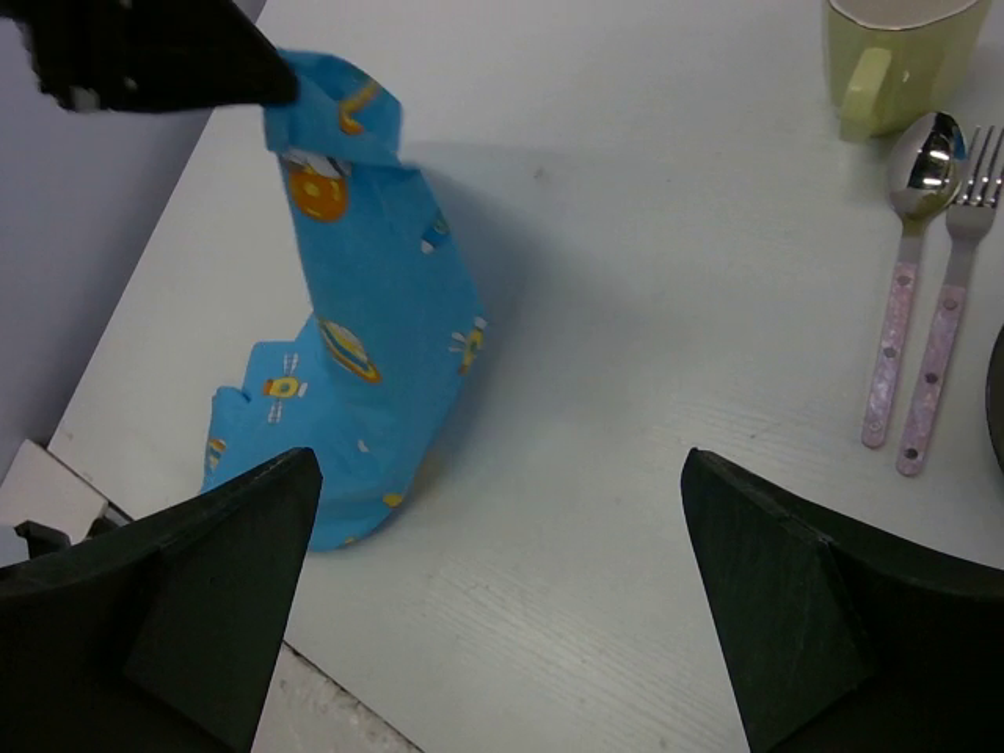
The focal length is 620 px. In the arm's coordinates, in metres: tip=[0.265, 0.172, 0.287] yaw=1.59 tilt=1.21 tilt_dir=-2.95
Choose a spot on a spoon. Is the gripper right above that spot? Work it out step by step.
Spoon: at (926, 157)
Where the gripper would land: (688, 532)
Gap right in the picture ≈ 0.166 m
Gap up in the picture ≈ 0.215 m
Picture right, in the arm's axes = (cos(yaw), sin(yaw)) = (cos(1.59), sin(1.59)) = (-0.019, 1.000)
Picture up, in the arm's axes = (-sin(yaw), cos(yaw)) = (-1.000, -0.019)
Move = gap right * picture right + gap up * picture up = 0.166 * (-0.019, 1.000) + 0.215 * (-1.000, -0.019) = (-0.218, 0.162) m
Target = tip + move = (0.265, 0.172) + (-0.218, 0.162) = (0.047, 0.334) m
Distance to move = sqrt((-0.218)^2 + 0.162^2) = 0.272 m
Lined up (within 0.02 m)? 0.272 >= 0.02, so no
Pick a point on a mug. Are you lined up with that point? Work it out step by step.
Mug: at (898, 54)
Where the gripper would land: (688, 532)
Gap right in the picture ≈ 0.148 m
Gap up in the picture ≈ 0.238 m
Picture right, in the arm's axes = (cos(yaw), sin(yaw)) = (cos(1.59), sin(1.59)) = (-0.019, 1.000)
Picture up, in the arm's axes = (-sin(yaw), cos(yaw)) = (-1.000, -0.019)
Move = gap right * picture right + gap up * picture up = 0.148 * (-0.019, 1.000) + 0.238 * (-1.000, -0.019) = (-0.241, 0.143) m
Target = tip + move = (0.265, 0.172) + (-0.241, 0.143) = (0.024, 0.315) m
Distance to move = sqrt((-0.241)^2 + 0.143^2) = 0.280 m
Lined up (within 0.02 m)? 0.280 >= 0.02, so no
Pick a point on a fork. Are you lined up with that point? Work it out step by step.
Fork: at (974, 207)
Where the gripper would land: (688, 532)
Gap right in the picture ≈ 0.188 m
Gap up in the picture ≈ 0.184 m
Picture right, in the arm's axes = (cos(yaw), sin(yaw)) = (cos(1.59), sin(1.59)) = (-0.019, 1.000)
Picture up, in the arm's axes = (-sin(yaw), cos(yaw)) = (-1.000, -0.019)
Move = gap right * picture right + gap up * picture up = 0.188 * (-0.019, 1.000) + 0.184 * (-1.000, -0.019) = (-0.188, 0.185) m
Target = tip + move = (0.265, 0.172) + (-0.188, 0.185) = (0.077, 0.357) m
Distance to move = sqrt((-0.188)^2 + 0.185^2) = 0.264 m
Lined up (within 0.02 m)? 0.264 >= 0.02, so no
